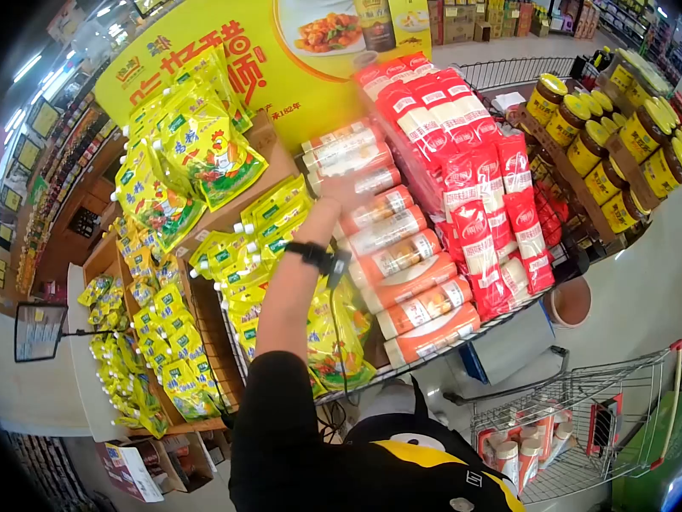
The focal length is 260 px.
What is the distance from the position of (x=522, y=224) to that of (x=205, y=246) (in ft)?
2.63

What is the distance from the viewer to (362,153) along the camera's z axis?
692 millimetres

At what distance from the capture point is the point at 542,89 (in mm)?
418

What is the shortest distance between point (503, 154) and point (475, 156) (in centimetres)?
9.1

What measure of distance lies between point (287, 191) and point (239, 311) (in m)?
0.33

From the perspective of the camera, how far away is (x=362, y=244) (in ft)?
2.23

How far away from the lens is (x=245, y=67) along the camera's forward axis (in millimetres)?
545

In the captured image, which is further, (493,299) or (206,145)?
(493,299)

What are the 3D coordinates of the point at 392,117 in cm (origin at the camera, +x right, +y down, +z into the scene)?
(12.1, -34.0, 57.1)

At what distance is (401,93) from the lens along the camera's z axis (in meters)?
0.55

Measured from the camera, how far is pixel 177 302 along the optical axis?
0.71 m

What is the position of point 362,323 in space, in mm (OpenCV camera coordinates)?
(50, 164, 620)

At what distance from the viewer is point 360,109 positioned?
0.77 meters

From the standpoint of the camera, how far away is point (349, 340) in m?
0.59

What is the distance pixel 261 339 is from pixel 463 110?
64.1cm

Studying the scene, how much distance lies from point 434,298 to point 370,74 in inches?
25.10

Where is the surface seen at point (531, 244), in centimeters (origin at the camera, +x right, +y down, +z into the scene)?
(47.6, -2.9, 52.9)

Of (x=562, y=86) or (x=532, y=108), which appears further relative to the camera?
(x=532, y=108)

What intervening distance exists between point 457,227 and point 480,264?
0.10 metres

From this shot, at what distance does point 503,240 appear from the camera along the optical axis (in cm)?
57.8

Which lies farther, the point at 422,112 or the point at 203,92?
the point at 422,112
